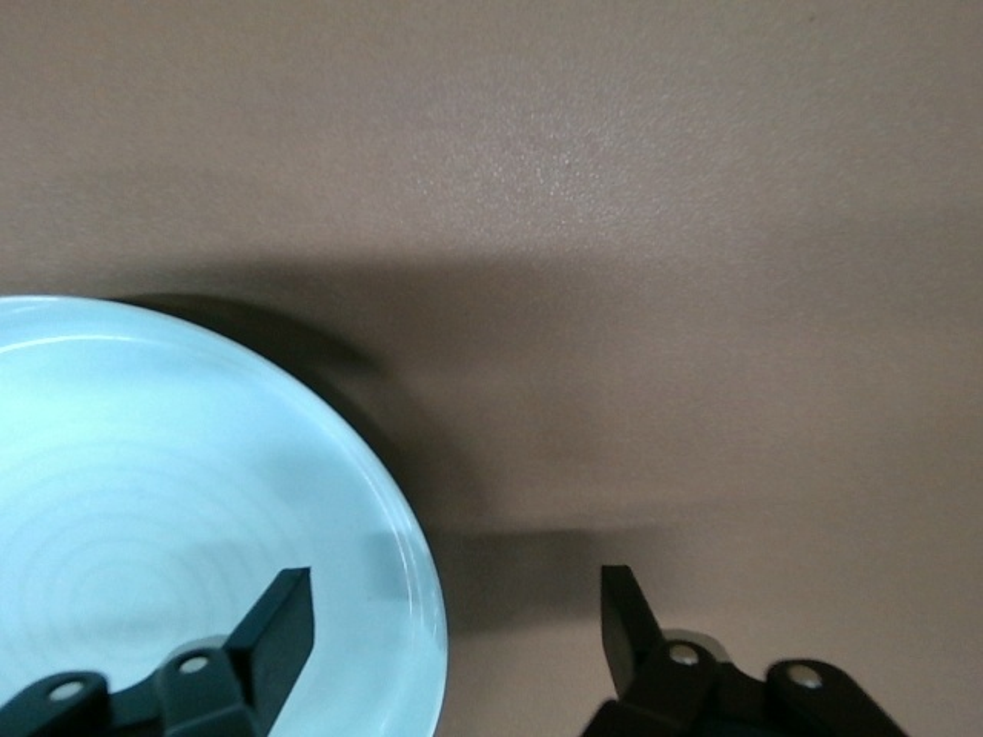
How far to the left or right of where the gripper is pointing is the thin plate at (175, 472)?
7.5 cm left
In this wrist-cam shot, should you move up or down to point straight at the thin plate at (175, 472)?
up
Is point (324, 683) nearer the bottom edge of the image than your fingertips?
yes
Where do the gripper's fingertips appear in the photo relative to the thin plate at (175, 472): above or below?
below
